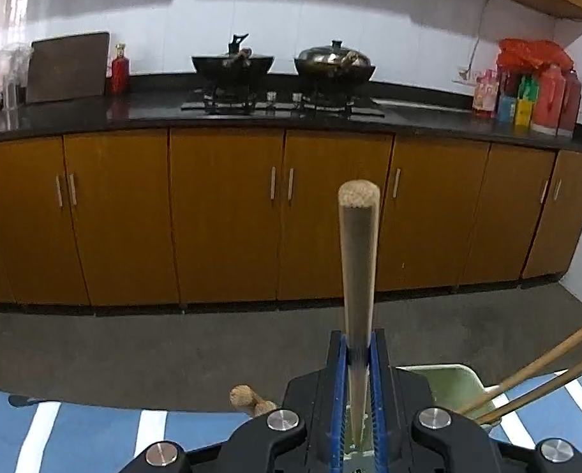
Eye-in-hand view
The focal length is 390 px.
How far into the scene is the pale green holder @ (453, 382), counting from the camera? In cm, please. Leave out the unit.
26
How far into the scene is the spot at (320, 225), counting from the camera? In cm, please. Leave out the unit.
141
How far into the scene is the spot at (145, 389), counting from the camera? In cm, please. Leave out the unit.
114
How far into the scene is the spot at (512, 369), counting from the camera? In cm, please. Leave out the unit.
125
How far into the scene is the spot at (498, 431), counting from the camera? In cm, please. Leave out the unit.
35
